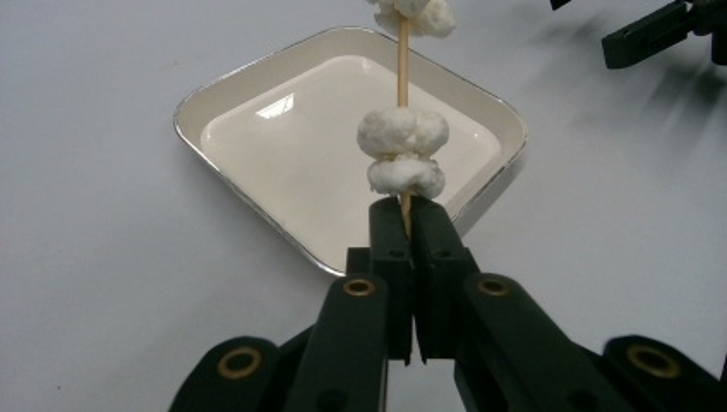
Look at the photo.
**how far apart point <708, 107> and point <103, 256>
I need it in cm. Reply in plain English.**
Best guess: 38.7 cm.

**What distance separates point <151, 31> from the camera (cm)? Reply in plain English.**
Approximately 26.3 cm.

**Check whether the distance from the camera to point <36, 263> exceeds 7.9 cm.**
Yes

**please estimate depth for point <127, 304>
I need it in cm. Reply in plain English.**
About 14.8 cm from the camera.

**Order point <103, 256> and point <708, 107> by distance to the camera: which is closest? Reply in plain English.**
Point <103, 256>, it seems.

**Can you see whether point <227, 193> or point <578, 165> is farther from the camera? Reply in plain English.**
Point <578, 165>, it's more distant.

